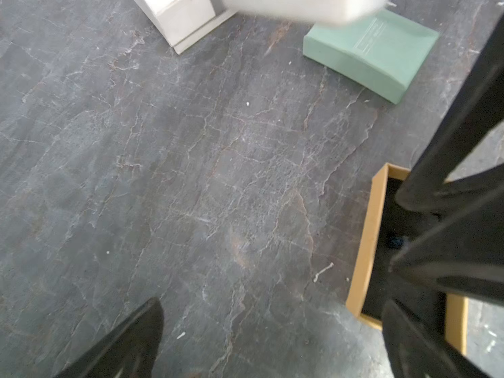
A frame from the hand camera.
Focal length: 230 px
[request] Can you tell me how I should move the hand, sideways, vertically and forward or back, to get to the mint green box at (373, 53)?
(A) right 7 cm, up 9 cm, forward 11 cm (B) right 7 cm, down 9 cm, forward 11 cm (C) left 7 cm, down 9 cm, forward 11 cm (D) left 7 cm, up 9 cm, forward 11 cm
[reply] (A)
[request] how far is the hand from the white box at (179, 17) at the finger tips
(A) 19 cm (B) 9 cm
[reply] (A)
